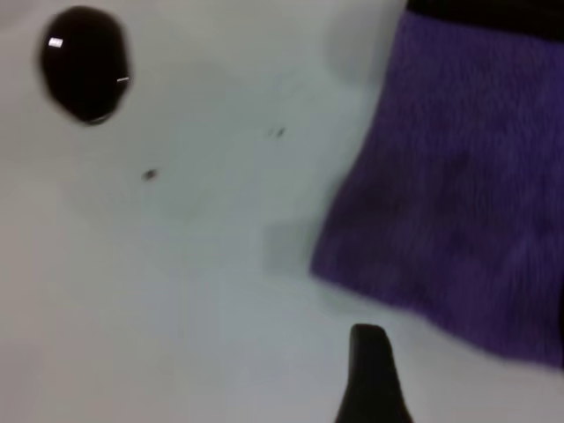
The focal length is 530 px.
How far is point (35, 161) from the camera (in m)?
0.23
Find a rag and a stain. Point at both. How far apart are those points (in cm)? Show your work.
Rag: at (457, 175), depth ≈ 19.8 cm
Stain: at (85, 63), depth ≈ 21.6 cm
Difference in the image plane ≈ 15.1 cm
Depth difference = 21.6 - 19.8 = 1.8 cm
Total distance = sqrt(difference in the image plane^2 + depth difference^2) = sqrt(15.1^2 + 1.8^2) = 15.2 cm
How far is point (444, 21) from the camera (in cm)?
18.7
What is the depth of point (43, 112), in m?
0.22
